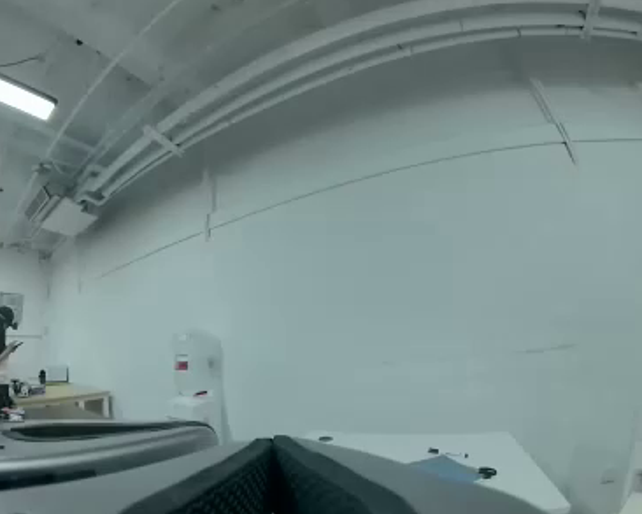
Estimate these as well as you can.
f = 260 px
range to pixel column 123, row 335: 216 cm
depth at pixel column 228, row 246: 191 cm
pixel column 421, row 179/pixel column 332, row 142 closer to camera: Pixel column 421, row 179
pixel column 262, row 334 camera distance: 164 cm
